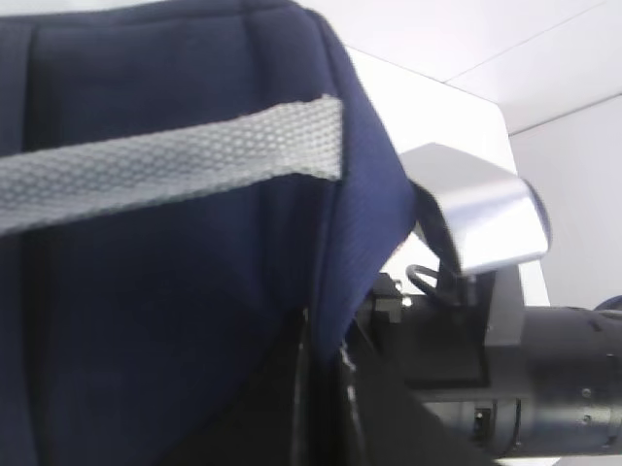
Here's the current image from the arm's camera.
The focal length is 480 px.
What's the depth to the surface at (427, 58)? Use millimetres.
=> 651 mm from the camera.
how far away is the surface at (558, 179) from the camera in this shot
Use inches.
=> Close to 35.6 in.
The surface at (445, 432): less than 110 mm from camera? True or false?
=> true
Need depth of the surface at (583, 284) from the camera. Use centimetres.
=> The surface at (583, 284) sits about 83.8 cm away.
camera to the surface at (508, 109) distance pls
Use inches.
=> I'd say 33.5 in.
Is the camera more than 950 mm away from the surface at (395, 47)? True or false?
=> false
